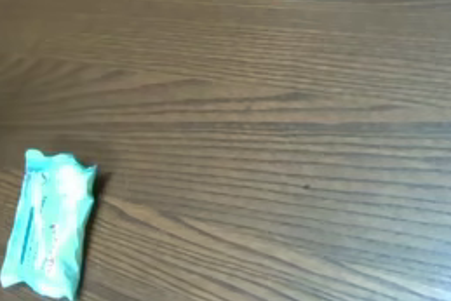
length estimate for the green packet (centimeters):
12
